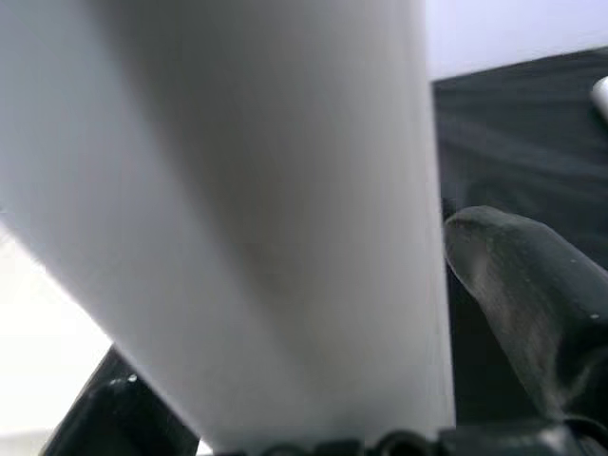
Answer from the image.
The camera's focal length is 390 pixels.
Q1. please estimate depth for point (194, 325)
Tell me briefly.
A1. About 6.2 cm.

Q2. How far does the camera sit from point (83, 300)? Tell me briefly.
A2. 6.2 cm, roughly.

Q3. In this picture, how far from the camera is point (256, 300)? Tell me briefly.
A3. About 5.8 cm.

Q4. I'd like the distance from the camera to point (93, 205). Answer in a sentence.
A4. It's 5.3 cm away.

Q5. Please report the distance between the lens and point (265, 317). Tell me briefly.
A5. Maybe 6.0 cm.

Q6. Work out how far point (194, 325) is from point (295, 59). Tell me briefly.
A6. approx 4.3 cm

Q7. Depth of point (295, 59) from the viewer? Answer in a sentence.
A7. Point (295, 59) sits about 4.3 cm away.

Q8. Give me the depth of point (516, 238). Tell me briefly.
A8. 7.3 cm from the camera.

